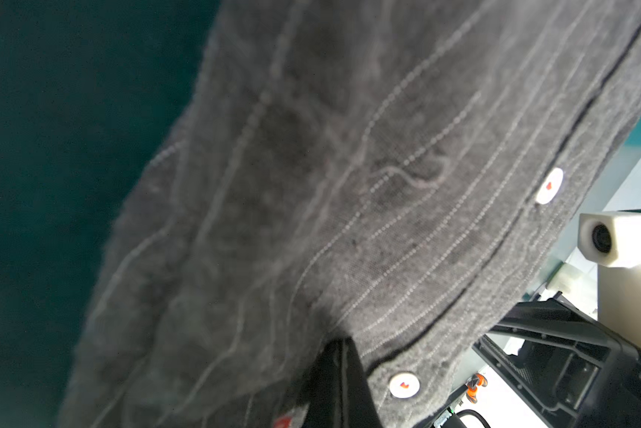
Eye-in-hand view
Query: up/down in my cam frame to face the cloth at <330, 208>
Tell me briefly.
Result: Up from the camera's view.
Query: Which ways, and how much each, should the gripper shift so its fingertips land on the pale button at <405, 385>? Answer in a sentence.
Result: It's 0.032 m to the right, 0.037 m down and 0.013 m forward.
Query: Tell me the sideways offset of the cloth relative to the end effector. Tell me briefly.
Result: About 0.002 m to the left, I think.
